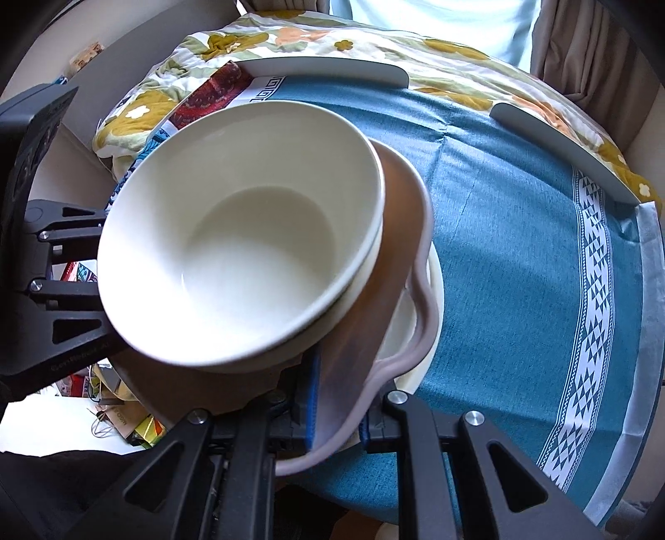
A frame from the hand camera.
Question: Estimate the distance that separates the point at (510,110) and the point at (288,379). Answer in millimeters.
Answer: 330 mm

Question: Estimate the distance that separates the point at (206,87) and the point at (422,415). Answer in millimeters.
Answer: 409 mm

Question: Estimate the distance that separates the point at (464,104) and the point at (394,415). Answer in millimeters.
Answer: 640 mm

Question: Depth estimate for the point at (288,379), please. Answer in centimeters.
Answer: 8.4 cm

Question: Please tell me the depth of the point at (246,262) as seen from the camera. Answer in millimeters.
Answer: 121 mm

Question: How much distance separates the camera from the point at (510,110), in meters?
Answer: 0.186 m

